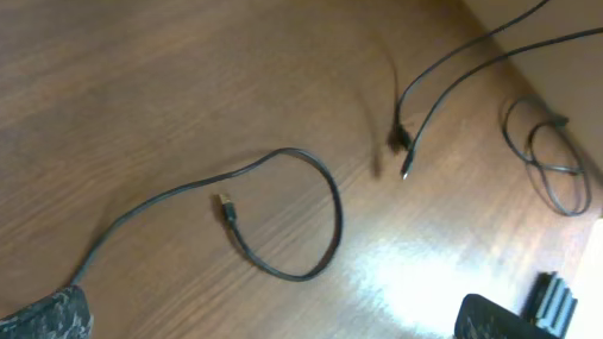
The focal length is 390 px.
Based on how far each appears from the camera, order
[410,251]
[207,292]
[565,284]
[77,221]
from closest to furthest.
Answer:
[77,221], [207,292], [410,251], [565,284]

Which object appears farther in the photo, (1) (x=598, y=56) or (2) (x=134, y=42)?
(1) (x=598, y=56)

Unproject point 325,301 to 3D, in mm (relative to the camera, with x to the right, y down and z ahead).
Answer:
(27, 153, 448)

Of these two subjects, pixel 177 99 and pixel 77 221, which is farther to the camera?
pixel 177 99

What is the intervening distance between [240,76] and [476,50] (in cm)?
52.7

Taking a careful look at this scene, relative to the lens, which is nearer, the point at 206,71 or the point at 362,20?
the point at 206,71

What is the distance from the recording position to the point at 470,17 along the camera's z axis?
0.826 m

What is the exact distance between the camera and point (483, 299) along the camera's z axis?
0.298 ft

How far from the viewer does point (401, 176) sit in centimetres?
57.4

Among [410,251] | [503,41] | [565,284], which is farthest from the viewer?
[503,41]

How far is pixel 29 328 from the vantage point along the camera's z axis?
68mm

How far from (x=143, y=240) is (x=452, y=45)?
0.662 metres

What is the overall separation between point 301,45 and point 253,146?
7.64 inches

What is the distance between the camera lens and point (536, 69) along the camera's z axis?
0.817 m

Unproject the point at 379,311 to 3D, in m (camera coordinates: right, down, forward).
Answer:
(0.096, 0.174, 0.477)

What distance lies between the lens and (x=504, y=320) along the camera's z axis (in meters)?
0.081

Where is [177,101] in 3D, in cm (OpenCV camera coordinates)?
(-14.7, -8.1, 45.3)

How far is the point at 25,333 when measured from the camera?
6.7cm

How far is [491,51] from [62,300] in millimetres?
899

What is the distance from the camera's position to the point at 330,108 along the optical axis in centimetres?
55.7

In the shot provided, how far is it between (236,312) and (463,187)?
0.415 m

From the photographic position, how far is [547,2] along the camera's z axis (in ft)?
2.461

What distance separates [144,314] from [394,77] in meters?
0.508
